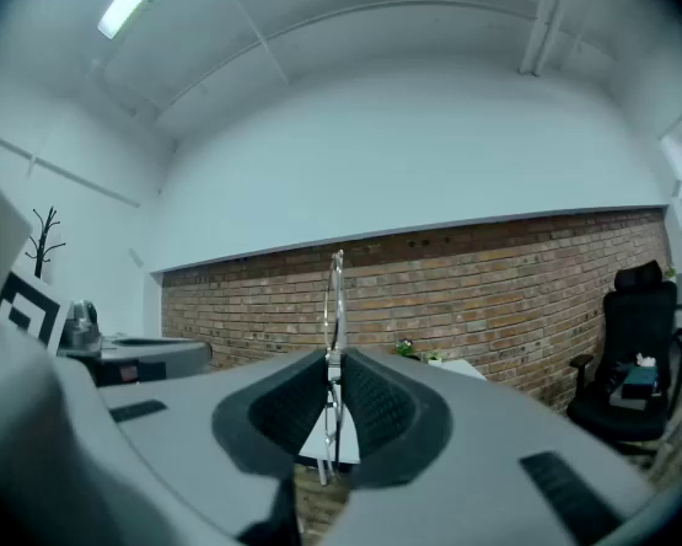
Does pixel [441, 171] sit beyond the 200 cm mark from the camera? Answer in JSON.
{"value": false}

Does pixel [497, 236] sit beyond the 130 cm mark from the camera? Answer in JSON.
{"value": false}

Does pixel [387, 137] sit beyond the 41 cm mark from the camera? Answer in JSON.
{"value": true}

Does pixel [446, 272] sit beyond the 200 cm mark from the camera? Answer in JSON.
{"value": false}

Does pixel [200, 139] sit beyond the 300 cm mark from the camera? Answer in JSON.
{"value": false}

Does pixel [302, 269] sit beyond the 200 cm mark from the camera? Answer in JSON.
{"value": false}

